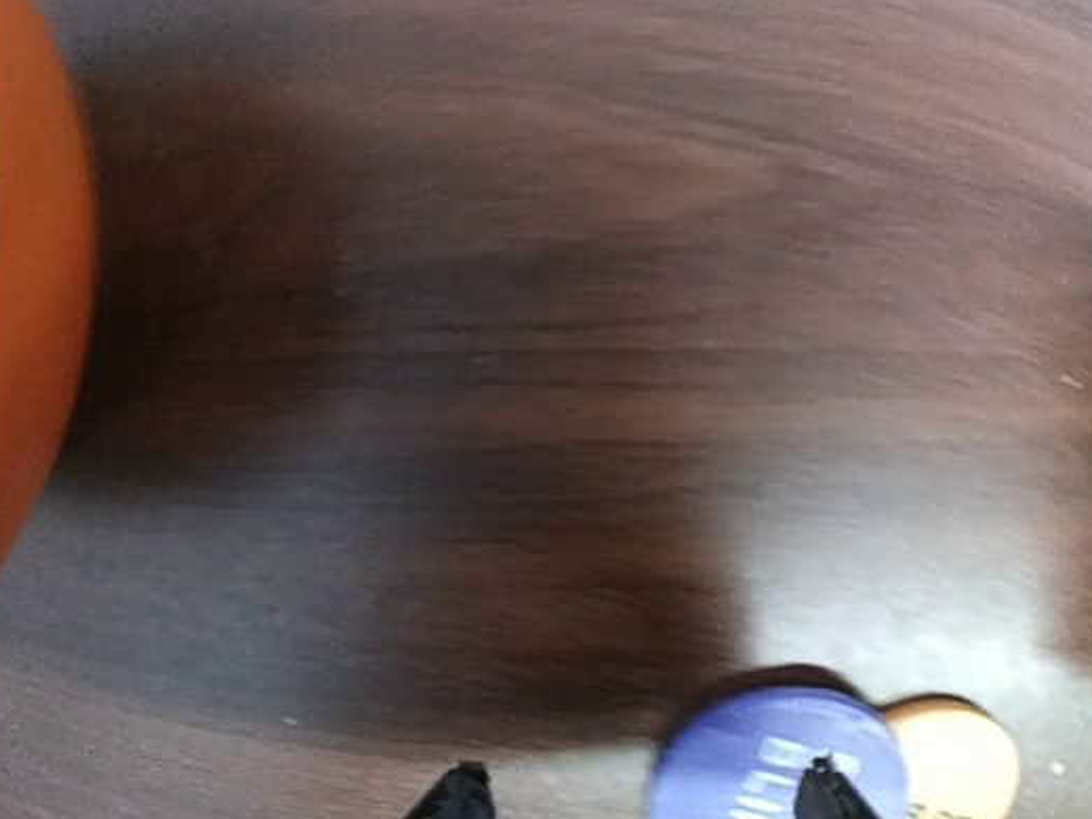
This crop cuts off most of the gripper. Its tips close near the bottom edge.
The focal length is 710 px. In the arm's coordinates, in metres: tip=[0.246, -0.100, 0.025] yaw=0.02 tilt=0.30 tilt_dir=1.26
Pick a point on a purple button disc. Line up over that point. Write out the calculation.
Purple button disc: pixel (731, 771)
Spot straight below the gripper: (633, 732)
Offset right in the picture ~ 0.016 m
Offset up in the picture ~ -0.005 m
Picture right, in the arm's axes = (cos(yaw), sin(yaw)) = (cos(0.02), sin(0.02)) = (1.000, 0.020)
Picture up, in the arm's axes = (-sin(yaw), cos(yaw)) = (-0.020, 1.000)
Move = offset right * picture right + offset up * picture up = 0.016 * (1.000, 0.020) + (-0.005) * (-0.020, 1.000) = (0.016, -0.005) m
New position = tip + move = (0.246, -0.100) + (0.016, -0.005) = (0.262, -0.105) m
Distance to move = sqrt(0.016**2 + (-0.005)**2) = 0.017 m
Lined up before the move (within 0.02 m)? 0.017 < 0.02, so yes
